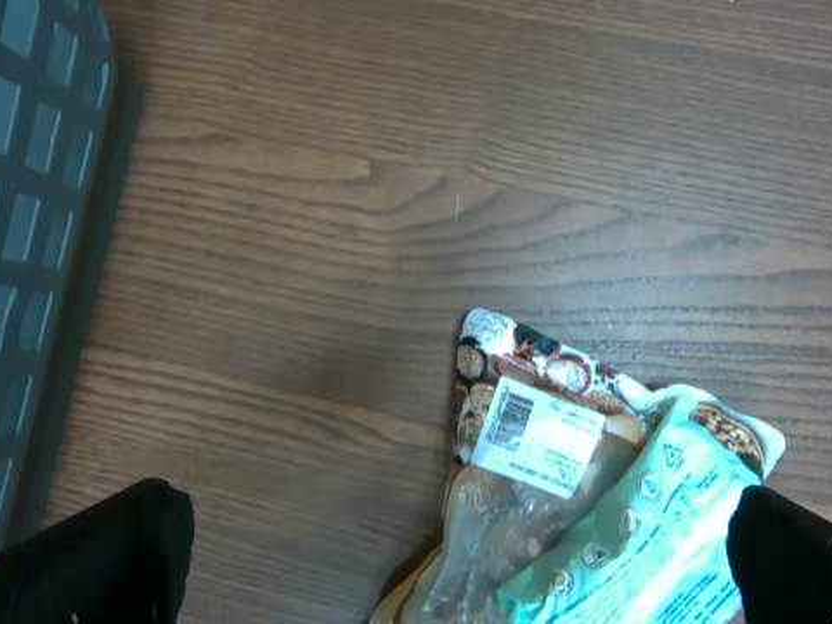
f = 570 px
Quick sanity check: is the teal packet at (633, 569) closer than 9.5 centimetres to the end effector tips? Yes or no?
no

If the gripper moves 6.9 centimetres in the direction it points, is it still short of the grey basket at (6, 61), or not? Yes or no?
yes

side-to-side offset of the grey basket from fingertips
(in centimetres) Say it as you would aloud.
fifteen centimetres to the left

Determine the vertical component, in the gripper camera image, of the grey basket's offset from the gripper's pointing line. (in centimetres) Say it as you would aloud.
seven centimetres up

